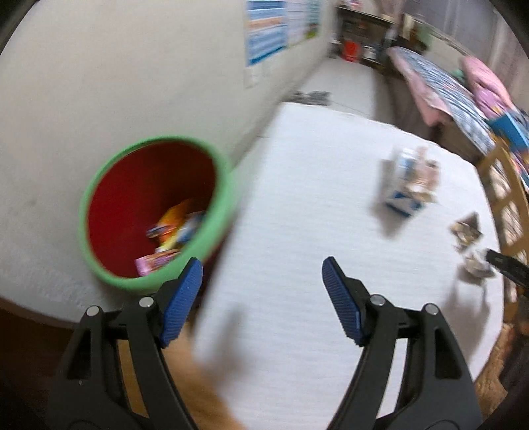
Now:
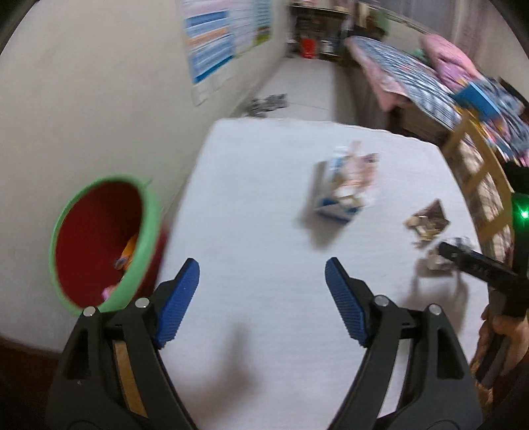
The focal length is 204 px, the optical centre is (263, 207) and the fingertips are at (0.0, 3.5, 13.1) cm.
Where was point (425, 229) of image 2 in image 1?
[465, 235]
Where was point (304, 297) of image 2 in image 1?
[372, 280]
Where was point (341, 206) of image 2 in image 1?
[409, 201]
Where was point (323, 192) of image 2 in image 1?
[395, 186]
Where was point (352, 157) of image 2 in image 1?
[419, 159]
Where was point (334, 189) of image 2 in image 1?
[405, 184]
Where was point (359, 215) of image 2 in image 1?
[418, 213]
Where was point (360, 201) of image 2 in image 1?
[427, 199]
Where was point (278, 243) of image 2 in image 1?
[353, 227]
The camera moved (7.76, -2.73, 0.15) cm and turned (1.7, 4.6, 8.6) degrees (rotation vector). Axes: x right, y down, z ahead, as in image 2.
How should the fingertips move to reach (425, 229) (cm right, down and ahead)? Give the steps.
Match in image 1: (465, 235)
Lens distortion: too large to triangulate
Depth by eye ≈ 22.7 cm
Right of the camera ≈ 23.8 cm
Down from the camera ≈ 3.1 cm
Offset = (right, down, depth) − fingertips = (23.8, 3.1, 22.7) − (0.0, 3.5, 13.1) = (23.8, -0.4, 9.6) cm
Between the fingers? no
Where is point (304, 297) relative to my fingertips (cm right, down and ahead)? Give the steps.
Match in image 1: (372, 280)
Lens distortion: too large to triangulate
Depth by eye ≈ 20.5 cm
Right of the camera ≈ 4.5 cm
Down from the camera ≈ 9.8 cm
Offset = (right, down, depth) − fingertips = (4.5, 9.8, 20.5) − (0.0, 3.5, 13.1) = (4.5, 6.3, 7.4) cm
Between the fingers? no
